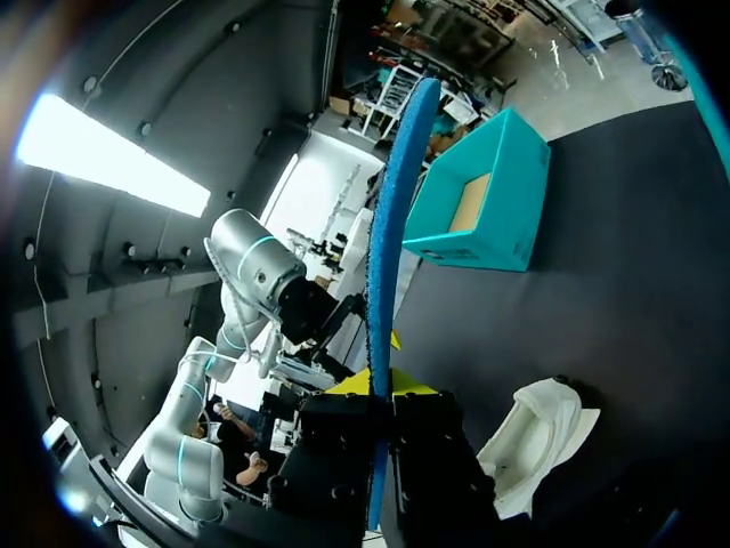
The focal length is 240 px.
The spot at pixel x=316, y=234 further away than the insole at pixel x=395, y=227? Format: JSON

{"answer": true}

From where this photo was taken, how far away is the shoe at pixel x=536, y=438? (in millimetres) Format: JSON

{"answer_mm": 181}

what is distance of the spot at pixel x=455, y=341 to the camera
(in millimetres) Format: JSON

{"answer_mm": 487}

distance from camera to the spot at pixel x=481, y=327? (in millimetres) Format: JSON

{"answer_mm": 430}

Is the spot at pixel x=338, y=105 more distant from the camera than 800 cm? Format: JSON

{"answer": false}

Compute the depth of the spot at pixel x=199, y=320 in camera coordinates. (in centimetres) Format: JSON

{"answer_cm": 407.6}

